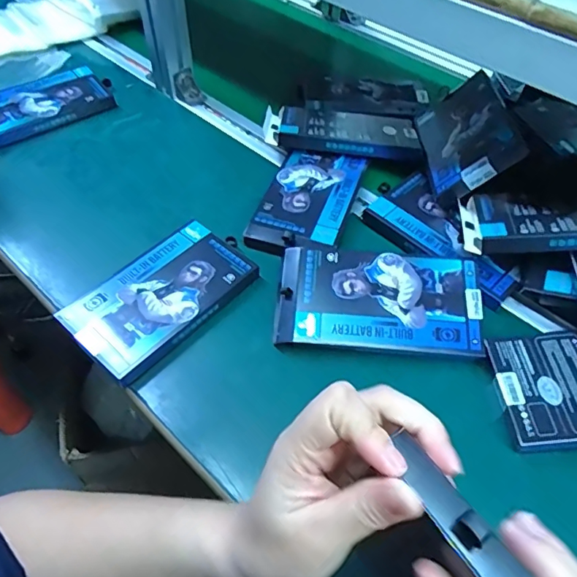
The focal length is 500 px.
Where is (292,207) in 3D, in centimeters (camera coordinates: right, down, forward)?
(0.4, -8.4, 51.8)

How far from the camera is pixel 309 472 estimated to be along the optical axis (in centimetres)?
22.4

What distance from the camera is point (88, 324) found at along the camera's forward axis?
424 millimetres

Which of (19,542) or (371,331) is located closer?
(19,542)

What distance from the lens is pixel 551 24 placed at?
34.3cm

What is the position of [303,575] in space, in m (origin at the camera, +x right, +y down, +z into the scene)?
(0.007, 0.132, 0.227)

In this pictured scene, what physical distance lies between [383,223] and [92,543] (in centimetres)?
37.1

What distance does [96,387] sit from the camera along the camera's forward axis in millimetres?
867

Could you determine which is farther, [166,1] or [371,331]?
[166,1]

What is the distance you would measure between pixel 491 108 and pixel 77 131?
1.605 ft

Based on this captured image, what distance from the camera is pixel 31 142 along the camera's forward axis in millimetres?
620

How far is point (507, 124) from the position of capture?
1.563ft

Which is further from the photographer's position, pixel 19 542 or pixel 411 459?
pixel 19 542

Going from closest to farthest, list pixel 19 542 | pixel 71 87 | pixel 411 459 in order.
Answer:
pixel 411 459 < pixel 19 542 < pixel 71 87

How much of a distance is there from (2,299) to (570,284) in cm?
130.2

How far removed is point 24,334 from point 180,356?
3.079 feet

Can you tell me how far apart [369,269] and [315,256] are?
50mm

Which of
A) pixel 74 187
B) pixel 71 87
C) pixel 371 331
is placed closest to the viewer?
pixel 371 331

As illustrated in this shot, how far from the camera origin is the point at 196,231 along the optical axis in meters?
0.494

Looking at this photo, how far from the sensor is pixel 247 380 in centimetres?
42.0

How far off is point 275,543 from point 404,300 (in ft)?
0.842

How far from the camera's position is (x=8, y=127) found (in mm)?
603

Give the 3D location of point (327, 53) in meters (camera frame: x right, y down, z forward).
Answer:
(0.072, -0.434, 0.916)
